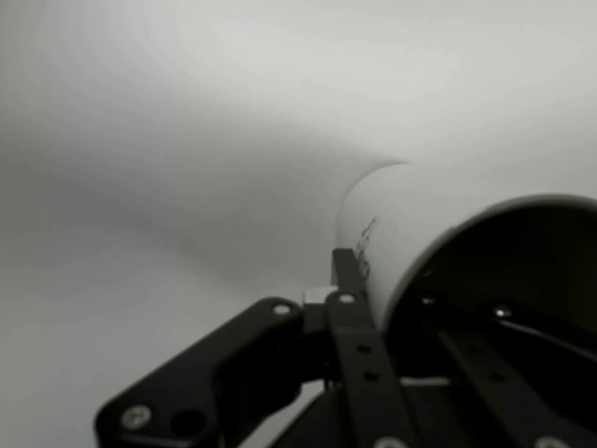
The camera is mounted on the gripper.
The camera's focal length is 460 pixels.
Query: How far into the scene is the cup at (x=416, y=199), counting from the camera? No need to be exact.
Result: ~0.16 meters
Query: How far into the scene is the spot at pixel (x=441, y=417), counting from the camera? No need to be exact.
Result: ~0.09 meters
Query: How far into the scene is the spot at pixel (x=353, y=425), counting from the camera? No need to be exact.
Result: ~0.07 meters
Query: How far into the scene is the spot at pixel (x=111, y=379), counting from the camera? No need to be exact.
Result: ~0.24 meters
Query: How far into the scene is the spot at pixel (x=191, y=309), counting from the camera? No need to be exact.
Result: ~0.24 meters
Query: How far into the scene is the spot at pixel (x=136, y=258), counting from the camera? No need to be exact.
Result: ~0.23 meters
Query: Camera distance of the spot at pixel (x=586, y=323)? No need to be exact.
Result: ~0.16 meters
